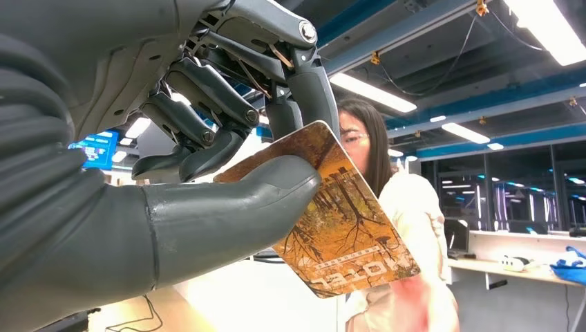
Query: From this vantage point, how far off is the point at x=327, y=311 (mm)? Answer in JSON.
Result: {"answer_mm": 444}
